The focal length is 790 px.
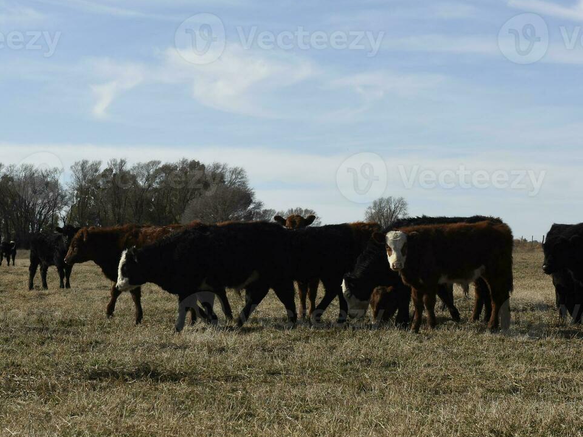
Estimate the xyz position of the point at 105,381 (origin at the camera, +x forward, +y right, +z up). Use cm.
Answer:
(809, -193, -170)

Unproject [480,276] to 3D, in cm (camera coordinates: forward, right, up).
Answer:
(1310, 308, -95)

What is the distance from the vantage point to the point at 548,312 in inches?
612

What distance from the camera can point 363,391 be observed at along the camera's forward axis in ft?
25.8

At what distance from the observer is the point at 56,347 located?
34.3 feet

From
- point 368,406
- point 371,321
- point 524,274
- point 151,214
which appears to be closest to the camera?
point 368,406

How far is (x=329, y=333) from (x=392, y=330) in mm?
1021

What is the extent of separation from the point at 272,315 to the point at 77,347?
549 cm

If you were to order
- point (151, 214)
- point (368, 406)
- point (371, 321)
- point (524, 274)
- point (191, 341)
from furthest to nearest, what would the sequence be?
point (151, 214) → point (524, 274) → point (371, 321) → point (191, 341) → point (368, 406)

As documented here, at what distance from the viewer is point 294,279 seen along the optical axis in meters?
14.5

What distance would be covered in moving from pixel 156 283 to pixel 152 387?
18.2ft

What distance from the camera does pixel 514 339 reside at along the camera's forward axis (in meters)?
11.5

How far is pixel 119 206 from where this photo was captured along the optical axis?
65.8 metres

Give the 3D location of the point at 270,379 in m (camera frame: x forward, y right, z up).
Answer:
(8.40, -0.22, -1.71)

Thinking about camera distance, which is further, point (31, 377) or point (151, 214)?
point (151, 214)

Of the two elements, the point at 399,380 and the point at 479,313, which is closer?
the point at 399,380

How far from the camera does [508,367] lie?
916 centimetres

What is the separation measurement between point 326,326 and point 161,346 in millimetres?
3432

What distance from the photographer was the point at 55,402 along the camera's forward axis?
7.18m

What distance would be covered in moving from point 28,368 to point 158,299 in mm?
9594

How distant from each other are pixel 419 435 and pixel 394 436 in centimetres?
20

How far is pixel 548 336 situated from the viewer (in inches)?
471

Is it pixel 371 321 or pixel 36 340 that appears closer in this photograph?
pixel 36 340
